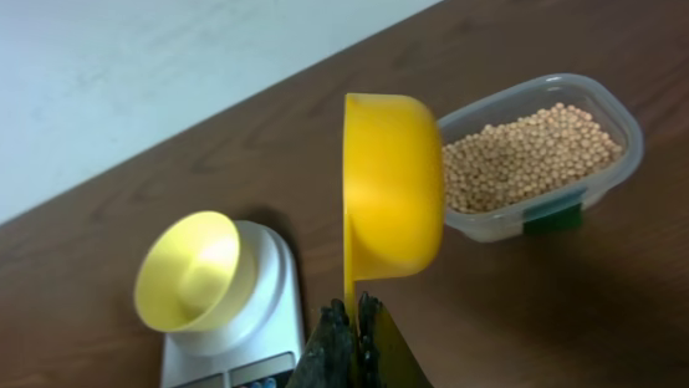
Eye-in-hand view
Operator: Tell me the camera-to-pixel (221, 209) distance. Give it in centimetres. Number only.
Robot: 52.7
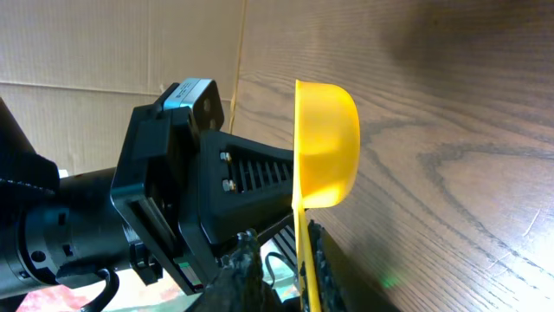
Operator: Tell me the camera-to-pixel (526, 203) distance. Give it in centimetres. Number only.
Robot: 18.3
